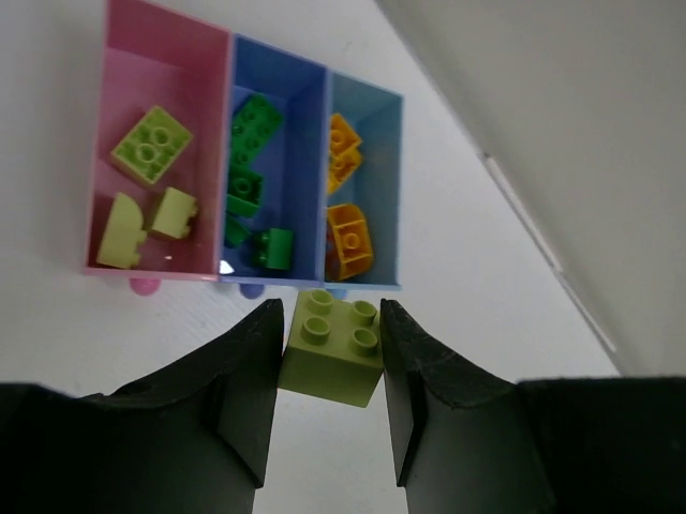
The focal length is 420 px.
How much distance separates the camera from the pink bin located at (x=161, y=64)? Give it in centimetres. Tell me briefly.
Its depth is about 31.4 cm.

What depth would a depth sensor at the camera report for point (x=167, y=145)? Give it in centimetres. Tell me briefly.
I'd say 29.8 cm.

5 cm: is the lime green brick located at (x=333, y=354) farther than that from the camera?
yes

Estimate how far from the lens the light blue bin located at (x=378, y=177) is. Give it in centimetres. Tell me briefly.
Approximately 37.4 cm.

Tell me: point (x=202, y=443) or point (x=389, y=137), which is nearer the camera? Tell me briefly.
Point (x=202, y=443) is closest.

what depth is point (x=219, y=86) at
Give it in centimetres. Tell me briefly.
It's 28.6 cm away.

What's the camera's distance to point (x=624, y=235)? Give it in centimetres. Tell me briefly.
About 52.2 cm from the camera.

